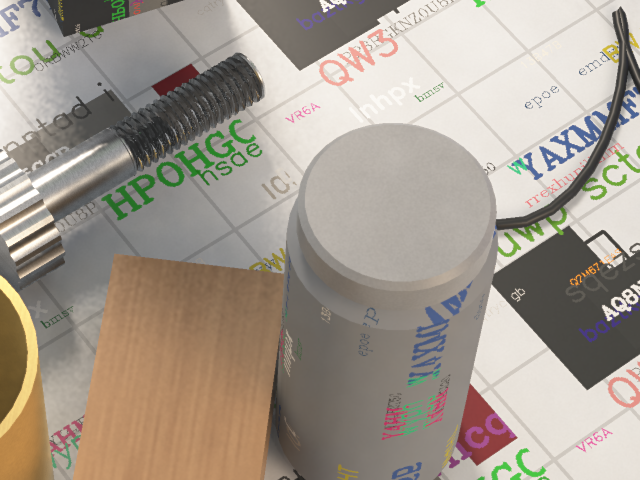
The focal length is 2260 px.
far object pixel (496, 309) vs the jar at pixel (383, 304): pixel (496, 309)
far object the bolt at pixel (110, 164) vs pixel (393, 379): the bolt at pixel (110, 164)
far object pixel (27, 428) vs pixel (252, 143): pixel (252, 143)
